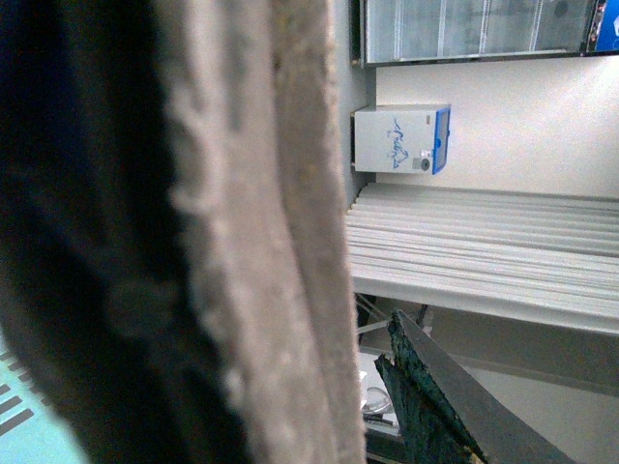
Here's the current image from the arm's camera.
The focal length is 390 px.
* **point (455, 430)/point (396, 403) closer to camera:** point (455, 430)
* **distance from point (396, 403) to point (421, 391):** 1.4 centimetres
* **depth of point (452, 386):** 7.2 centimetres
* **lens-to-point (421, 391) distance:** 7.7 centimetres
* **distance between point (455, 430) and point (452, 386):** 0.8 centimetres
